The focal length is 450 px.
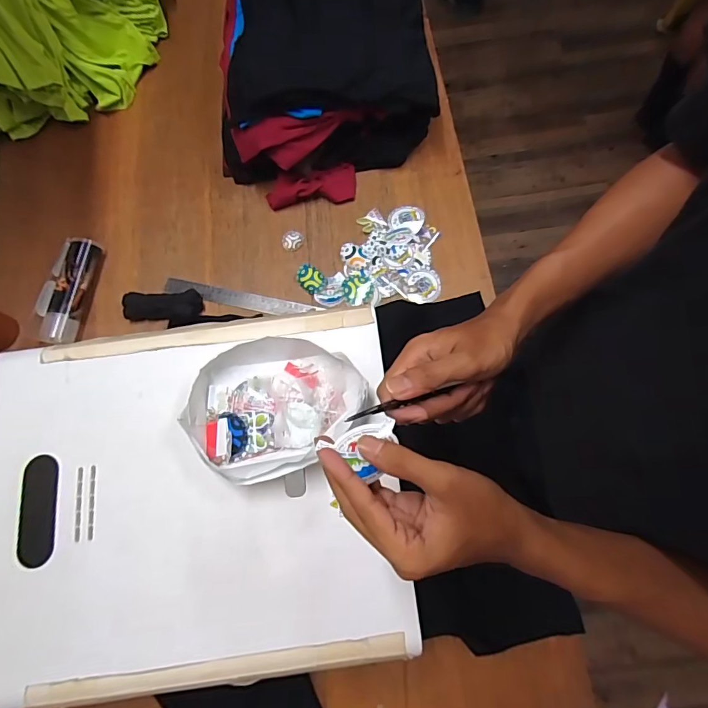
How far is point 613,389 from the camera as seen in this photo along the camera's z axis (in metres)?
0.37

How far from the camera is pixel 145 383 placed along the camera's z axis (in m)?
0.58

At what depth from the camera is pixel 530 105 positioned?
5.630 feet

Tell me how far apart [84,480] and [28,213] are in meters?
0.57

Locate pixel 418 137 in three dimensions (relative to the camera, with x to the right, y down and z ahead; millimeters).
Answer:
(118, -389, 780)

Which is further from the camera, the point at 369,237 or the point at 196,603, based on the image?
the point at 369,237

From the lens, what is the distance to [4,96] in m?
0.84

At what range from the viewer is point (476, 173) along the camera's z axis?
1641 millimetres

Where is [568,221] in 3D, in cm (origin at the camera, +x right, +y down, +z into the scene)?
(79.2, -49.3, 159.2)

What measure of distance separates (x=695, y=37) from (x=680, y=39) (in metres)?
0.05

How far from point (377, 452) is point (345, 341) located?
0.910 ft

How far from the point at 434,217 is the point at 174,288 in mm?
477

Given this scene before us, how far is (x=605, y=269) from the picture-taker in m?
0.37

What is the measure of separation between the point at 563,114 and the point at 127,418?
1905mm

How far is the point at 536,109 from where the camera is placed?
67.27 inches

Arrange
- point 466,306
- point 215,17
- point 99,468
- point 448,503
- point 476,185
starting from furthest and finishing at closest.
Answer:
point 476,185 > point 215,17 > point 466,306 > point 99,468 > point 448,503

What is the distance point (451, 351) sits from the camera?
346mm

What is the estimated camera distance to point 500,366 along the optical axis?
13.79 inches

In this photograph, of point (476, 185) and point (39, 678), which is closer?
point (39, 678)

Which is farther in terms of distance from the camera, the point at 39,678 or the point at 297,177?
the point at 297,177

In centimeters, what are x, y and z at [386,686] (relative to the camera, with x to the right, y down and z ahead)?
(4.7, 44.6, 62.9)

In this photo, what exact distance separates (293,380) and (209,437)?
0.12 m

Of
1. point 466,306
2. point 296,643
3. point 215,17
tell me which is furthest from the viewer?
point 215,17
